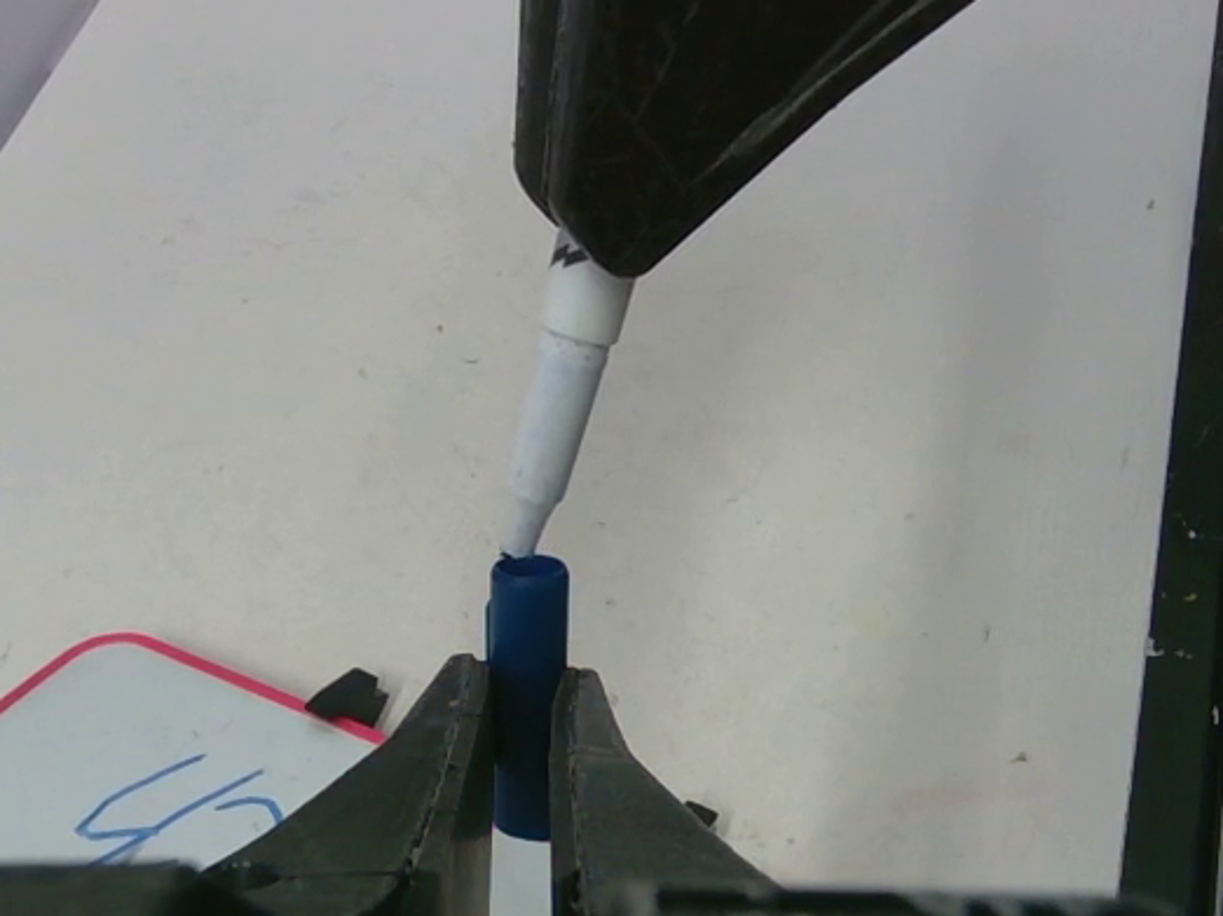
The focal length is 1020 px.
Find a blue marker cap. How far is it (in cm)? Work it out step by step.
Location: (528, 579)
Opposite edges: (519, 837), (529, 556)
Span in the image = √((529 − 519)² + (837 − 556)²) = 281 px
Actual span ≈ 4.0 cm
Distance = focal length × actual span ÷ span in the image = 1020 × 4.0 ÷ 281 = 14.5 cm
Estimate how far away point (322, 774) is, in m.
0.387
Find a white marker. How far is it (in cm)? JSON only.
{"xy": [584, 291], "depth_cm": 11.1}
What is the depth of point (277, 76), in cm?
63.4
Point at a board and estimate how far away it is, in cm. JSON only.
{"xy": [141, 760], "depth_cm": 39.1}
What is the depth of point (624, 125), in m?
0.097
